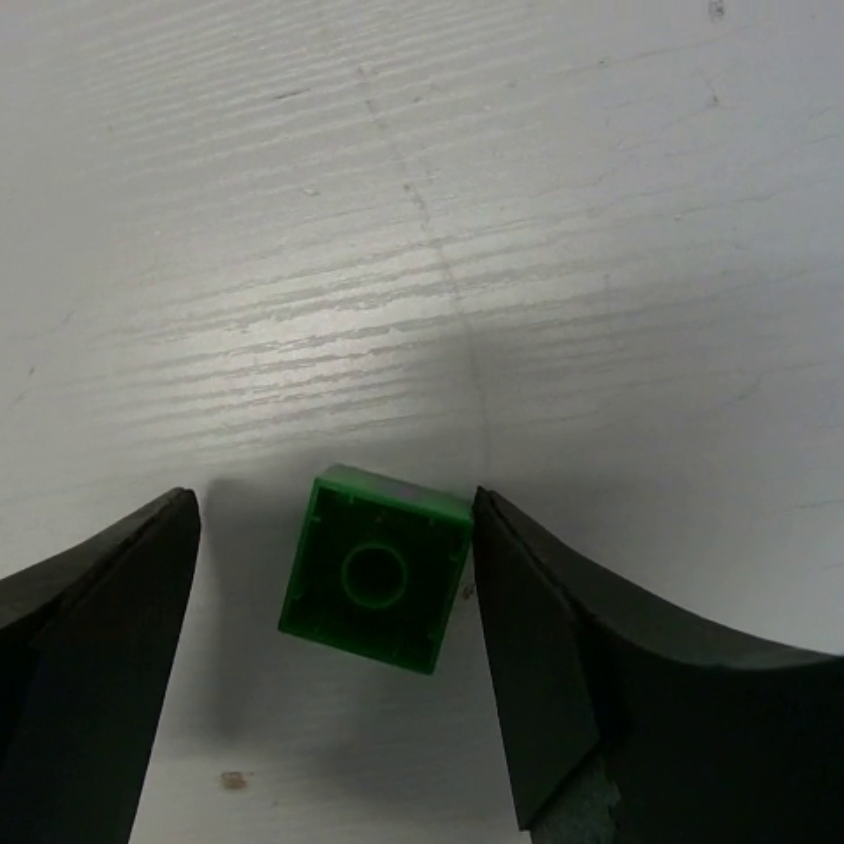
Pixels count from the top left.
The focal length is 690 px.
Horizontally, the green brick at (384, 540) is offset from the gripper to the right.
